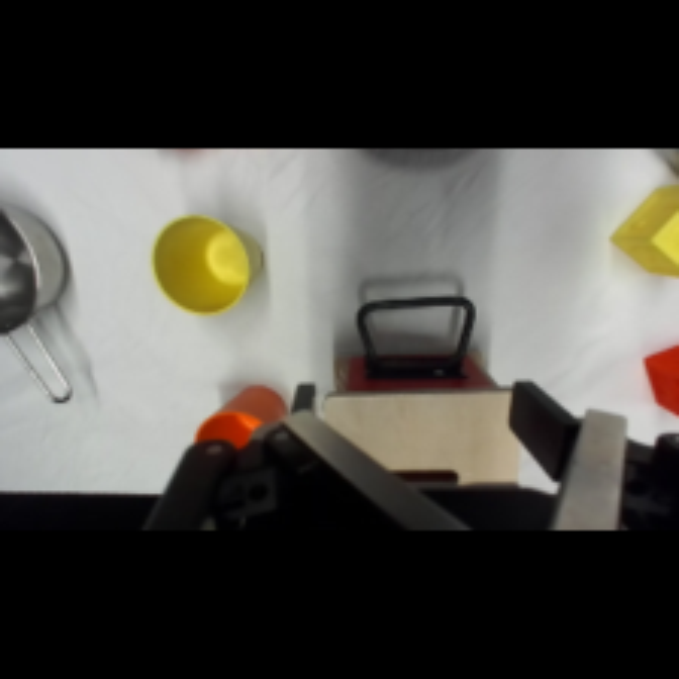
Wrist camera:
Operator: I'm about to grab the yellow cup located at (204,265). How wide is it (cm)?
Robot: 9.5 centimeters
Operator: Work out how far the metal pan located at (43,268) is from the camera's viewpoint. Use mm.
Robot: 344 millimeters
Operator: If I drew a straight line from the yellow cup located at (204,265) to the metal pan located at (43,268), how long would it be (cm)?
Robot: 14.4 centimeters
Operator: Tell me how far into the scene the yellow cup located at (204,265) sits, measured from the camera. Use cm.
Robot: 36.8 centimeters
